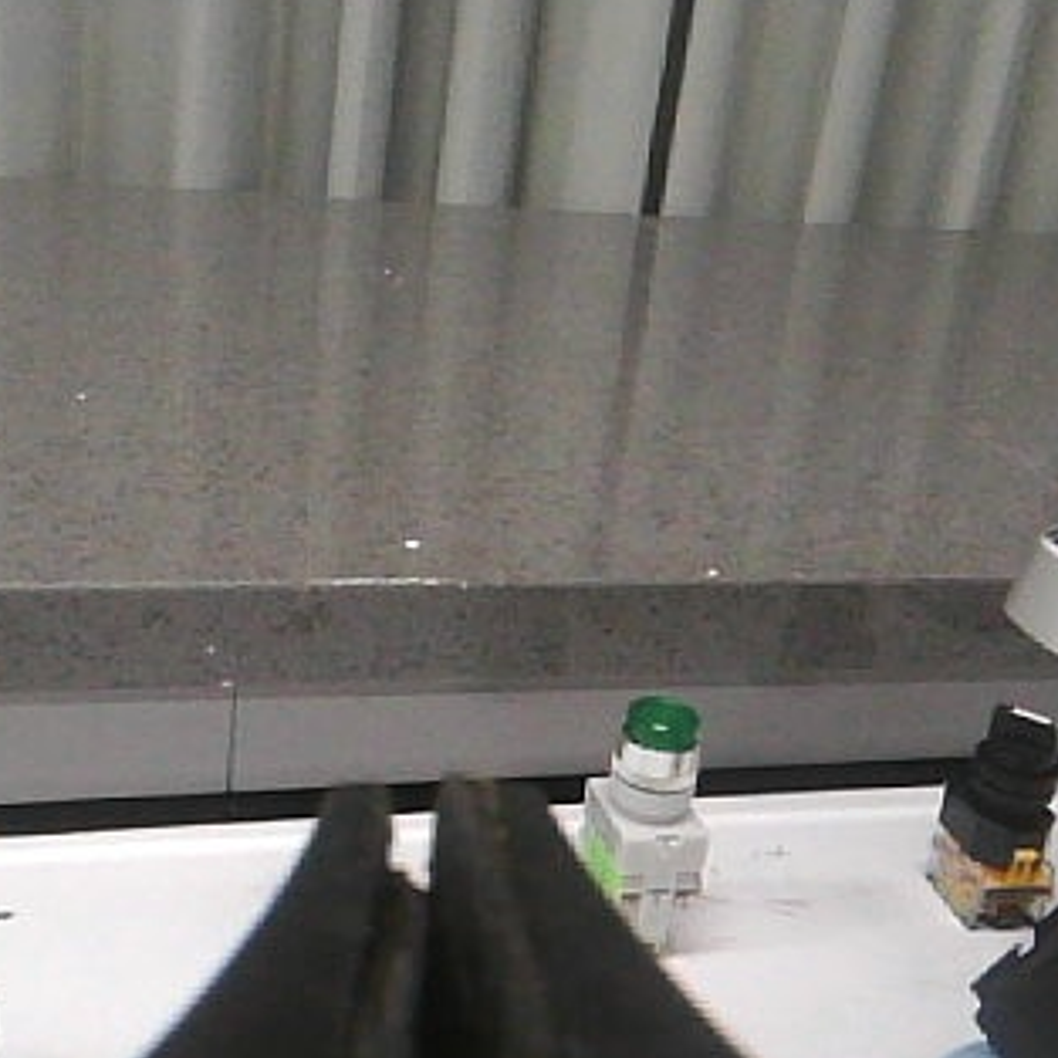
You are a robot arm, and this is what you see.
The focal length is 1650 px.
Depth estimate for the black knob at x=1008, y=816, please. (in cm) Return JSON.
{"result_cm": 56.4}
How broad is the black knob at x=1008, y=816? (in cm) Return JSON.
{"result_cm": 3.9}
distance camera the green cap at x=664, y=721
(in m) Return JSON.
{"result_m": 0.524}
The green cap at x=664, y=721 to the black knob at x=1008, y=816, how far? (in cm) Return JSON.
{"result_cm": 13.3}
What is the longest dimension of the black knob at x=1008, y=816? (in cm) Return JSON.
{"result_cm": 7.7}
